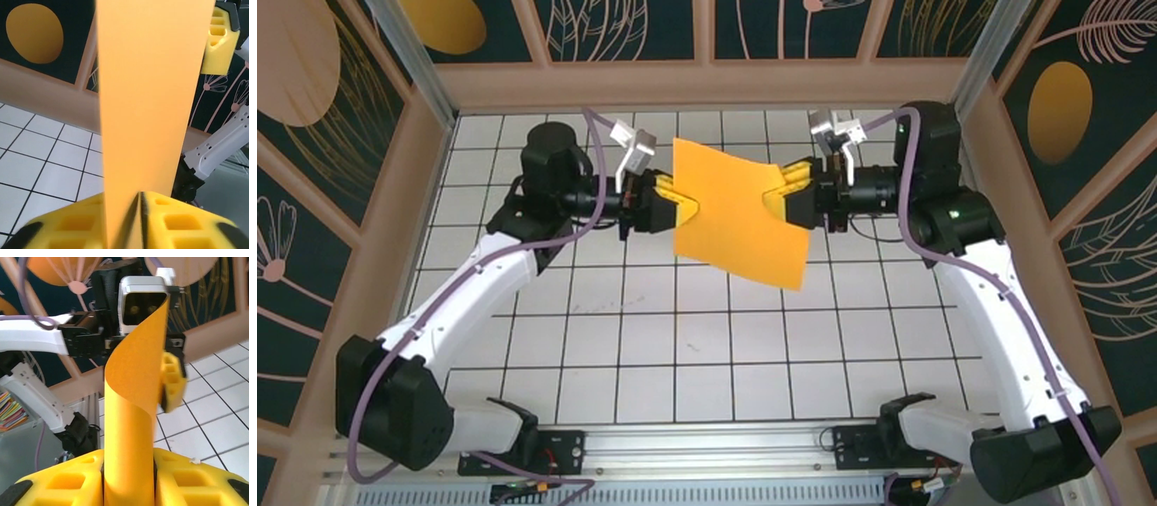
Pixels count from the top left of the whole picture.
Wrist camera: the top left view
depth of the spot at x=91, y=21
(Unit: cm) Answer: 64.0
Can you tell if the spot at x=36, y=27 is closer to the camera than the spot at x=221, y=108? True or false? Answer: true
Is the spot at x=83, y=143 more distant from the camera than 40 cm? True or false? Answer: true
Measure the straight-line distance from the spot at x=36, y=27 to the spot at x=39, y=146. (Unit: cm) Answer: 37.5
Can you tell me whether the spot at x=193, y=108 or the spot at x=225, y=125 is closer to the camera? Answer: spot at x=225, y=125
How far is the spot at x=39, y=146 from me, looking through this camera (cm)? Answer: 57.5
Estimate the real-world distance between the spot at x=221, y=108 and the spot at x=83, y=143. (Unit: cm) Answer: 52.4
